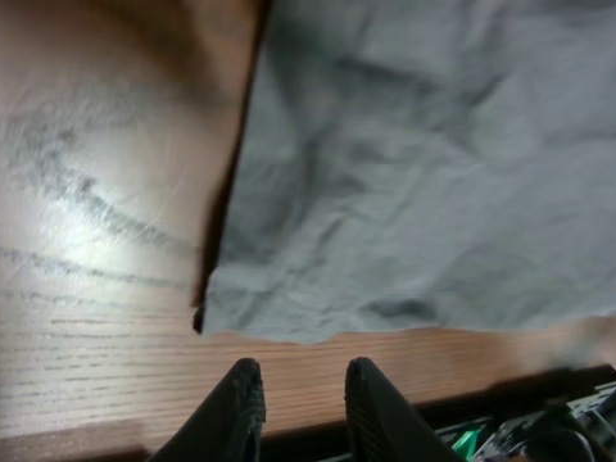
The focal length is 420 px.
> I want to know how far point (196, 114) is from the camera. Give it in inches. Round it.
5 inches
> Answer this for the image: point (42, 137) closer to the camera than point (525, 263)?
yes
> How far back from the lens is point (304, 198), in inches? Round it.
6 inches
